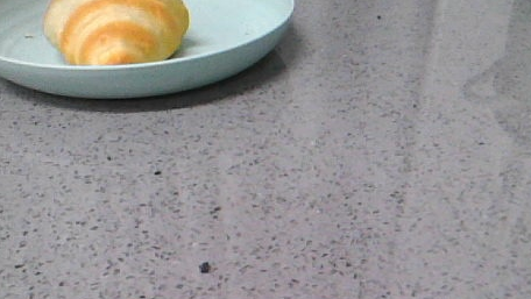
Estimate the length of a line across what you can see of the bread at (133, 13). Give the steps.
True span ≈ 8.4 cm
Opposite edges: (45, 20), (188, 9)
Span in pixels = sqrt((188 - 45)^2 + (20 - 9)^2) = 143 px
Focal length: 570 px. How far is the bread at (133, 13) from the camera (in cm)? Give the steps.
Depth = focal length * true span / span in pixels = 570 * 8.4 / 143 = 33.5 cm
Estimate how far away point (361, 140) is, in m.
0.275
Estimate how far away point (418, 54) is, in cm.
36.0
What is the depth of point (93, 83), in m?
0.300
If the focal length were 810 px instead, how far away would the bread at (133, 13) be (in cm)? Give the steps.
Depth = focal length * true span / span in pixels = 810 * 8.4 / 143 = 47.6 cm
